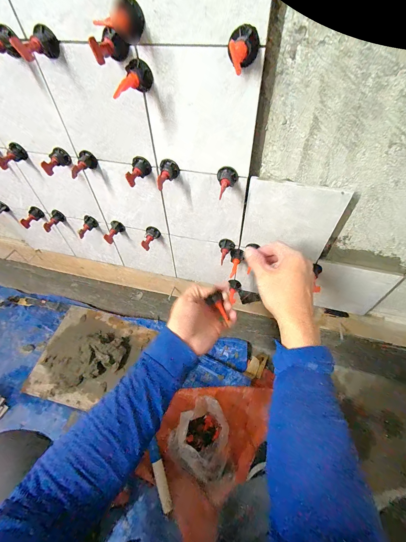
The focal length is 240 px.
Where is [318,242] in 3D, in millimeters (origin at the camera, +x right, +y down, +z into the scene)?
(204, -50, 429)

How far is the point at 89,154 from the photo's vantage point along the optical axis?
41.8 centimetres

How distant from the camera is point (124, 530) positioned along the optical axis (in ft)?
2.00

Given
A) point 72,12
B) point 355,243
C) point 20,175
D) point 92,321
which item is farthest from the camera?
point 92,321

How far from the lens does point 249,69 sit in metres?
0.27

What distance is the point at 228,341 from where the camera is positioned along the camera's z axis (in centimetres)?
88.9

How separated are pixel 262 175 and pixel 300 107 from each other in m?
0.10

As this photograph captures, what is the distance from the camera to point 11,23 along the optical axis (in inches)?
11.82

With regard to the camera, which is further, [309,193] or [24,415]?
[24,415]

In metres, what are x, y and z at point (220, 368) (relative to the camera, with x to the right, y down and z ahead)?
(0.059, 0.336, 0.838)

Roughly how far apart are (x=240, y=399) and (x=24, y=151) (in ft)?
2.77

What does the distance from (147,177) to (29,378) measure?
85.1 centimetres

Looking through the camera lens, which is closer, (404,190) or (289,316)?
(289,316)

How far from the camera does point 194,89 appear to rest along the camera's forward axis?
30.5 centimetres

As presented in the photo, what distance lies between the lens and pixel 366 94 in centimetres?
28.0

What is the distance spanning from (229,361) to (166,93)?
79.9cm

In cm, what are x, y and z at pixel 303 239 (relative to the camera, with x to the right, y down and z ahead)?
(18.2, -5.6, 43.9)

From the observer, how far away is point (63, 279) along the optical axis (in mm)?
970

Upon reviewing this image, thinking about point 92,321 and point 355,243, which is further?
point 92,321

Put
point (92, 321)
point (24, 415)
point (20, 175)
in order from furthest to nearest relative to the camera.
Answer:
1. point (92, 321)
2. point (24, 415)
3. point (20, 175)

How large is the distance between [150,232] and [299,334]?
0.35 m

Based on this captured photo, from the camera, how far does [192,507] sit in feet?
2.10

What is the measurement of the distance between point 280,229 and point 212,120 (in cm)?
21.3
